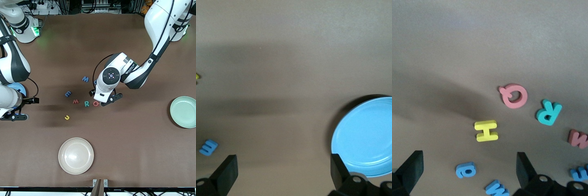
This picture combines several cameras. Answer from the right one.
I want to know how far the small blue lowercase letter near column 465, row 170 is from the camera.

26.2 centimetres

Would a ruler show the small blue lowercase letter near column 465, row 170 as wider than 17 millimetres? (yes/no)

yes

